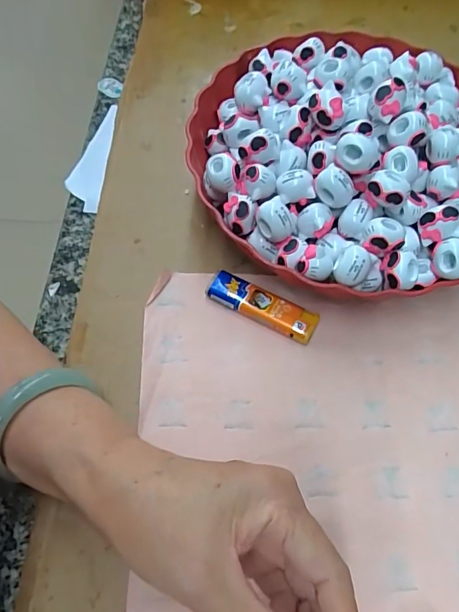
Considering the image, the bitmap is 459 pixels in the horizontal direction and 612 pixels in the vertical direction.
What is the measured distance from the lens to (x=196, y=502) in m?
0.179

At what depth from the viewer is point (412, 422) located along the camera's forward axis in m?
0.275

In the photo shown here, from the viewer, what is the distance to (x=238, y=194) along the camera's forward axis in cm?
29.6

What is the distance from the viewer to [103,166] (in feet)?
1.256

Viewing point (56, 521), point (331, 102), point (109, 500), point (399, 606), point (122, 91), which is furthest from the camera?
point (122, 91)

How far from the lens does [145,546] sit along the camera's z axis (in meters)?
0.174

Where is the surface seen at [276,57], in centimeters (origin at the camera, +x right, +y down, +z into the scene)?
(3.8, -19.6, 36.7)

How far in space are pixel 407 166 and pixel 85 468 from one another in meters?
0.254

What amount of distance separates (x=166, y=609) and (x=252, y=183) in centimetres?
25.3

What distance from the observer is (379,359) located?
0.296 meters

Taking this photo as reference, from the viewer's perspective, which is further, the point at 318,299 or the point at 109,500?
the point at 318,299

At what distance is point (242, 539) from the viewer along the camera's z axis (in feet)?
0.571

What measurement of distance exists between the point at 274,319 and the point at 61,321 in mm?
150

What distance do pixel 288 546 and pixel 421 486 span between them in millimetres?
129

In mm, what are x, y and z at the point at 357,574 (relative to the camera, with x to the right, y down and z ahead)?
(72, 152, 234)

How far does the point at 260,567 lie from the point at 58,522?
4.90 inches

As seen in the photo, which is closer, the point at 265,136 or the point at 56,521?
the point at 56,521

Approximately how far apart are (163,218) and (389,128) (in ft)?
0.571

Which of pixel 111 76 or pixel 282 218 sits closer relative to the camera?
pixel 282 218

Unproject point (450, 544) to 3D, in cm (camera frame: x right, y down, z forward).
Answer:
(13.0, 13.9, 24.0)

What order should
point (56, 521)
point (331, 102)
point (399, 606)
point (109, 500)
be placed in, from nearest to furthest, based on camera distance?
point (109, 500), point (399, 606), point (56, 521), point (331, 102)

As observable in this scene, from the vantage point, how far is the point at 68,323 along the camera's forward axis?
319 millimetres

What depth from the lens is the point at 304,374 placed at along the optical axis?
0.953ft
